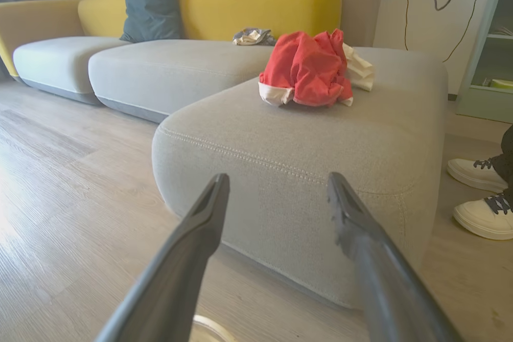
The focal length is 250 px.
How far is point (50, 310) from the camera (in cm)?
50.8
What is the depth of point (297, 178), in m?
0.375
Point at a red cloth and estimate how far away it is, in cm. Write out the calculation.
Position in the image: (306, 66)
Opposite edges: (302, 32), (307, 105)
Apparent size = sqrt((307 - 302)^2 + (105 - 32)^2) = 73 px
Physical size ≈ 14.4 cm
Depth = focal length * physical size / apparent size = 250 * 14.4 / 73 = 49.3 cm
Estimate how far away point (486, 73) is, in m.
1.339
